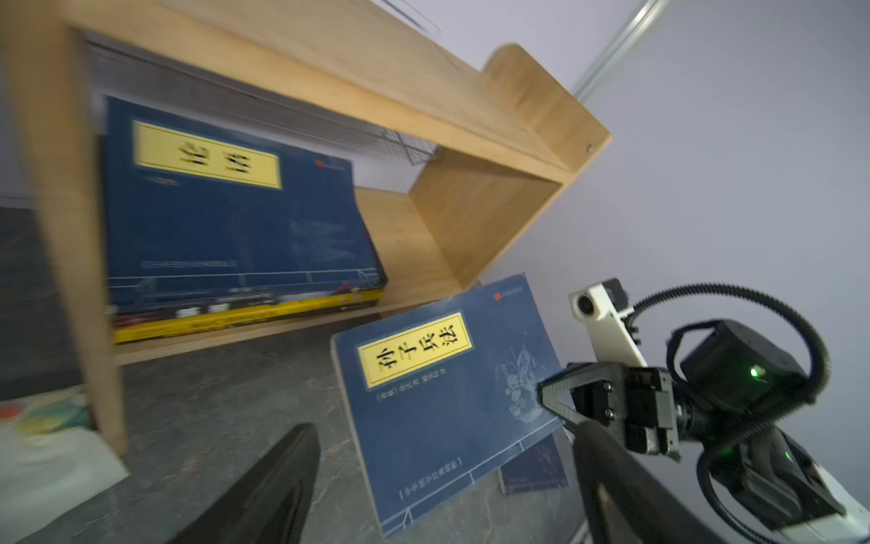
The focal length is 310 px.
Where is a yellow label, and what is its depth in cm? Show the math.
Position in the image: (416, 349)
Opposite edges: (363, 368), (466, 329)
Size in the image = √((466 − 363)² + (368 − 329)²) = 110 px
Real size ≈ 8.7 cm
Depth = focal length × real size / size in the image = 310 × 8.7 / 110 = 24.5 cm
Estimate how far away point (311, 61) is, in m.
0.133
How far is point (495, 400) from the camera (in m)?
0.249
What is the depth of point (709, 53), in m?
0.601
